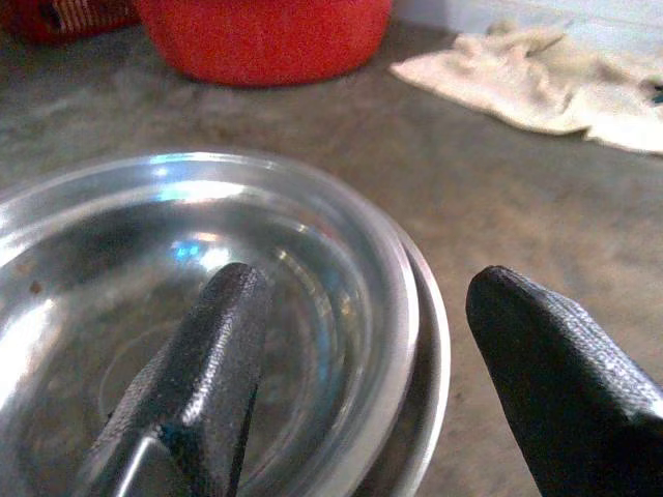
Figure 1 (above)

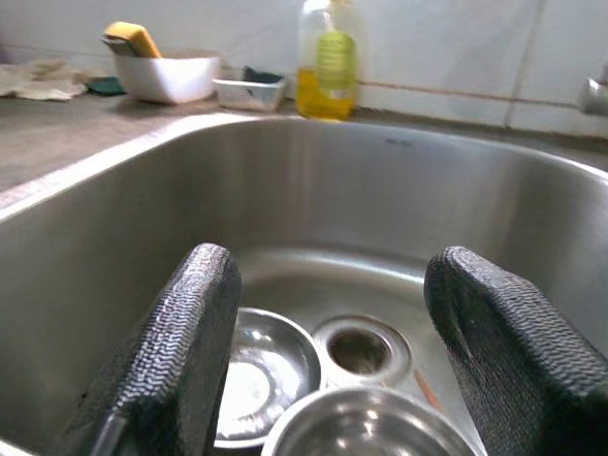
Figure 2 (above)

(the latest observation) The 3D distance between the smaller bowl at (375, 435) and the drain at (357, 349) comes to 118mm.
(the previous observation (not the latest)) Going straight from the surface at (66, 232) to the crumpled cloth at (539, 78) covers 346mm.
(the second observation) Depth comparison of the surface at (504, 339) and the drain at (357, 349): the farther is the drain at (357, 349).
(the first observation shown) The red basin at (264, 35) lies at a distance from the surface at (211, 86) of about 78mm.
